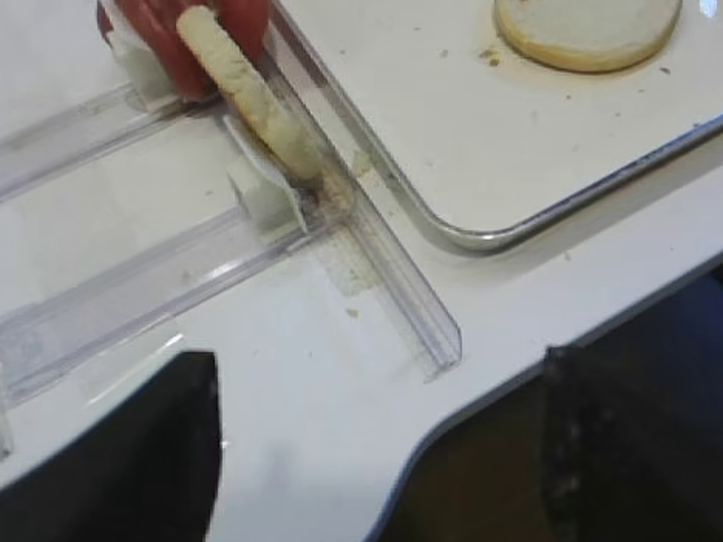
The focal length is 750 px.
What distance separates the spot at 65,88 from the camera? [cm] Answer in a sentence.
Relative to the camera, the spot at 65,88 sits at a depth of 39.9 centimeters.
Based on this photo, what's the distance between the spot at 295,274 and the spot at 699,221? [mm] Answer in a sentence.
In the real scene, the spot at 295,274 and the spot at 699,221 are separated by 177 millimeters, point to point.
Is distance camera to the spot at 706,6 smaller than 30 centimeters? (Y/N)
N
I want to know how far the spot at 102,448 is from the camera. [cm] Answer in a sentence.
The z-distance from the camera to the spot at 102,448 is 8.8 centimeters.
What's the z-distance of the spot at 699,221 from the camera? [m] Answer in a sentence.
The spot at 699,221 lies at roughly 0.326 meters from the camera.
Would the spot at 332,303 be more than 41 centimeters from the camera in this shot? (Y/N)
N
